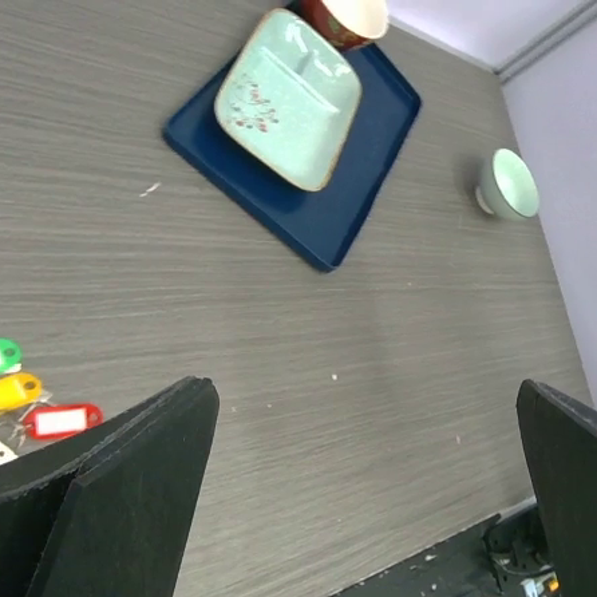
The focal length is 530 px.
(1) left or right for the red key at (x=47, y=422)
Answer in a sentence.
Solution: The red key at (x=47, y=422) lies to the gripper's left.
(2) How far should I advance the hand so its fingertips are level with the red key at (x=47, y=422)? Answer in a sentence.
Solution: The forward distance from the fingertips along the gripper's axis to the red key at (x=47, y=422) is 3.6in.
